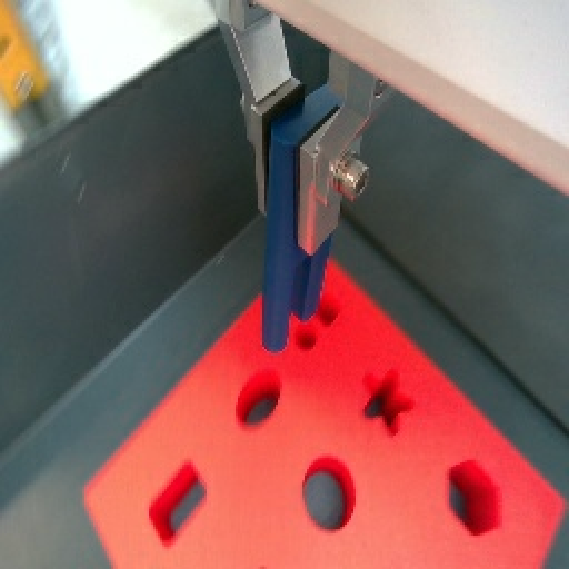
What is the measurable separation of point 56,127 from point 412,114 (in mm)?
300

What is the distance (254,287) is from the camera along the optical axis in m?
0.35

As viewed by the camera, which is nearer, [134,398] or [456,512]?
[456,512]

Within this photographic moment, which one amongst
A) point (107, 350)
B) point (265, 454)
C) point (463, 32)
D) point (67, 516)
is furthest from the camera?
point (107, 350)

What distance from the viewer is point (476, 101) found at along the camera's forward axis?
0.06m

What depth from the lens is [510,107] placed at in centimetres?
6.1

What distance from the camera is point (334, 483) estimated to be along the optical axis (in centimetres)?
27.7

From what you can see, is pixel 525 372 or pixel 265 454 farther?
pixel 525 372

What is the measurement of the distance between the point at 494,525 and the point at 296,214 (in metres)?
0.21

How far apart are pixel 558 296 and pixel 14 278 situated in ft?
1.38

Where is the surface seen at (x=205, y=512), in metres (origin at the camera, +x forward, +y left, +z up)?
(0.227, 0.048, -0.113)

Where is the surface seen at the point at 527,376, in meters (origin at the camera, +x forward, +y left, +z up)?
(0.297, -0.216, -0.060)

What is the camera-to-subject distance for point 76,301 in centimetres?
28.6

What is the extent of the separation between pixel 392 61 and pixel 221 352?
22.5 centimetres

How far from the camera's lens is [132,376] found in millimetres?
317

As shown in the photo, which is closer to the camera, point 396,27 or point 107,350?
point 396,27

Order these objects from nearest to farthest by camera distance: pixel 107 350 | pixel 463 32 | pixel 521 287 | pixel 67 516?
pixel 463 32
pixel 67 516
pixel 521 287
pixel 107 350

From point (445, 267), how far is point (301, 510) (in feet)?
0.70

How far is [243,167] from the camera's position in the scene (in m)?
0.35

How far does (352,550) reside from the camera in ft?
0.71

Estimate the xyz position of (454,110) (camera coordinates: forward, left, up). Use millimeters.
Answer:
(68, -35, 26)

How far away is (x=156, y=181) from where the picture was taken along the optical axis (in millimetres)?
296

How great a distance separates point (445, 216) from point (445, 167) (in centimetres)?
3.4
